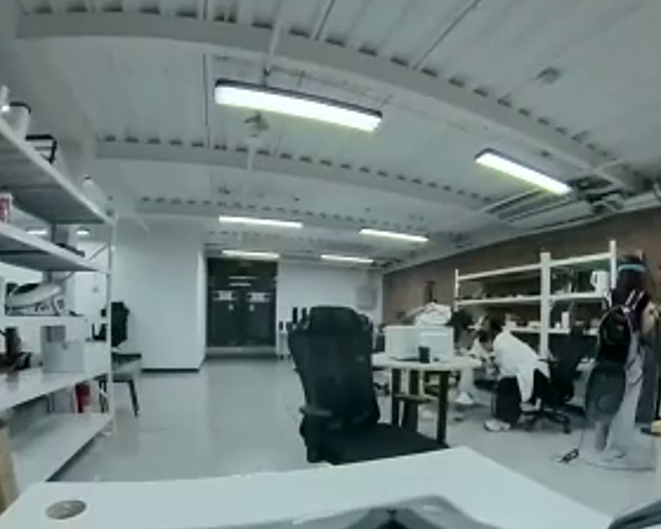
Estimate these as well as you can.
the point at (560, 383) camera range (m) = 2.8
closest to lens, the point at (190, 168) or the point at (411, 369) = point at (411, 369)
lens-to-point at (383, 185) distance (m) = 4.3
